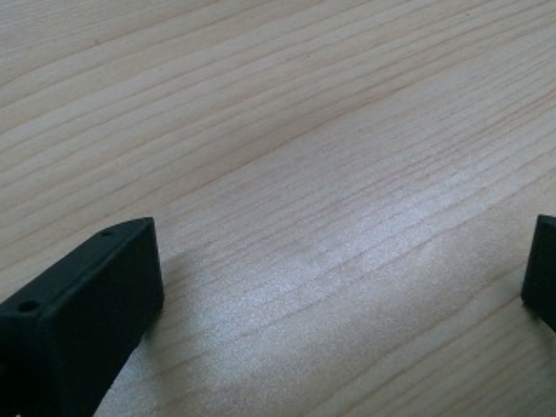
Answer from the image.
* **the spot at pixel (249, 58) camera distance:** 5.6 in.
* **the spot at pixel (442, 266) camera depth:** 4.1 in.
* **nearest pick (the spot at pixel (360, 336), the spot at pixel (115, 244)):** The spot at pixel (115, 244).
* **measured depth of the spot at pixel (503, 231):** 4.3 in.
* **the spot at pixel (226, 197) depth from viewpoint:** 4.7 in.
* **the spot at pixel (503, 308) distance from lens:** 3.9 in.
